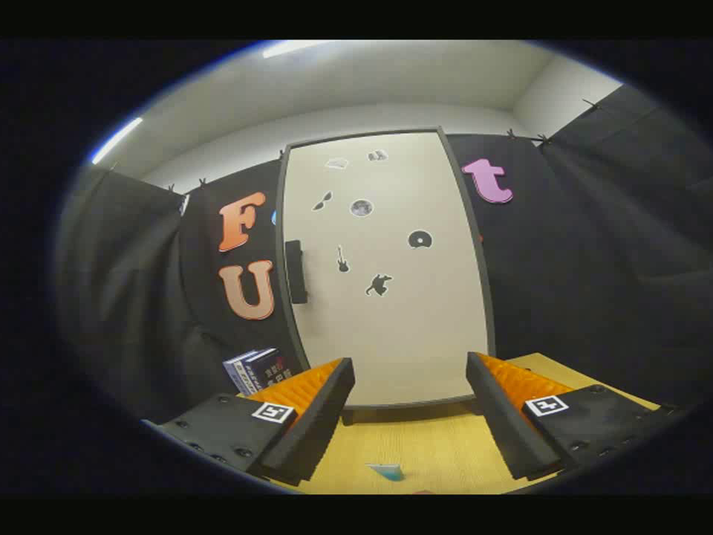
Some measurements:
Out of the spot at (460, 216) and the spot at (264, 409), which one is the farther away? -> the spot at (460, 216)
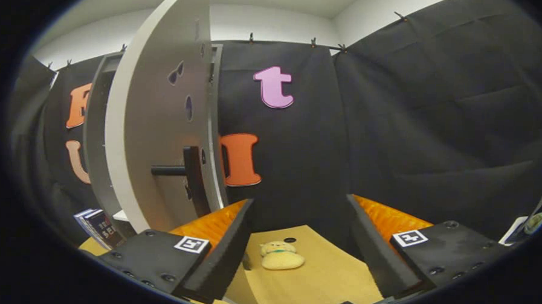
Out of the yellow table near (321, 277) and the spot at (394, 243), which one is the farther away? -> the yellow table near (321, 277)
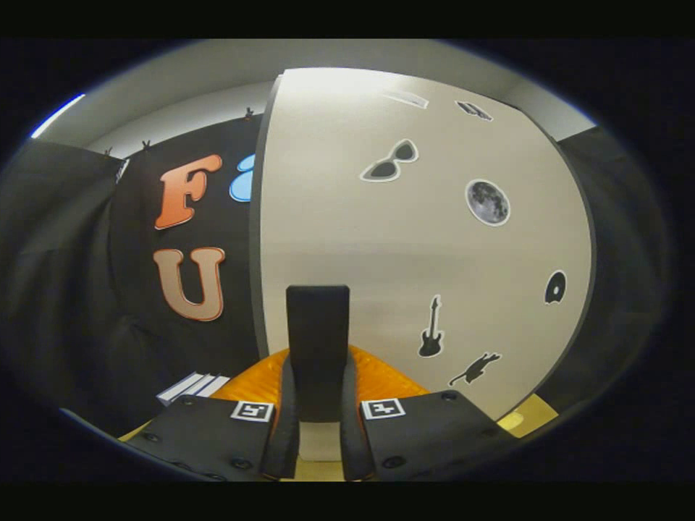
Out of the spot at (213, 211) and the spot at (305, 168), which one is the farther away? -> the spot at (213, 211)
